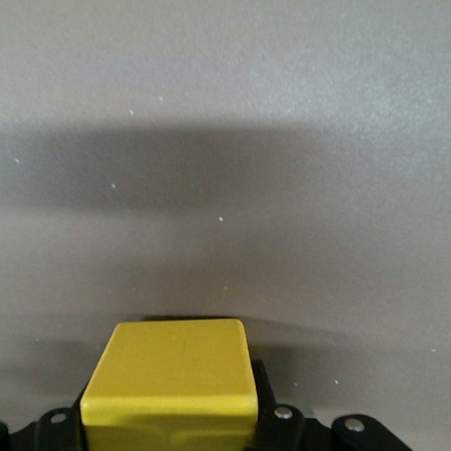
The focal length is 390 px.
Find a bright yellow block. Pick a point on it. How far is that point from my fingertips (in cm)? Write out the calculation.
Where the fingertips would meet: at (181, 380), depth ≈ 16.4 cm
Bright yellow block: at (169, 400), depth ≈ 11.2 cm
Ahead = object depth − fingertip depth = 11.2 − 16.4 = -5.2 cm
Right of the fingertips ≈ 0.0 cm
Down from the fingertips ≈ -1.3 cm
Straight-line distance = √(ahead² + right² + down²) = √((-5.2)² + 0.0² + (-1.3)²) = 5.4 cm
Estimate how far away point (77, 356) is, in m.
0.176
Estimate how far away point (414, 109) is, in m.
0.134
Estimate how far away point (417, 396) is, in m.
0.160
